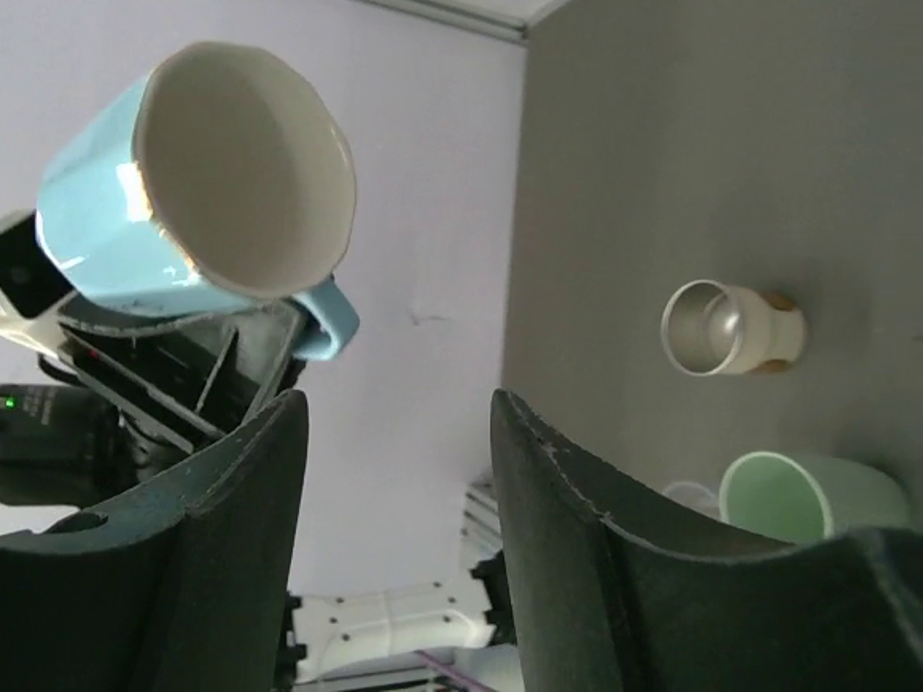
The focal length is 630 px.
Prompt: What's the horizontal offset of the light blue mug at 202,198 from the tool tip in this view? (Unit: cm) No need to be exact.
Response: left 6 centimeters

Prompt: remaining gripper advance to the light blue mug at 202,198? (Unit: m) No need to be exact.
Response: ~0.07 meters

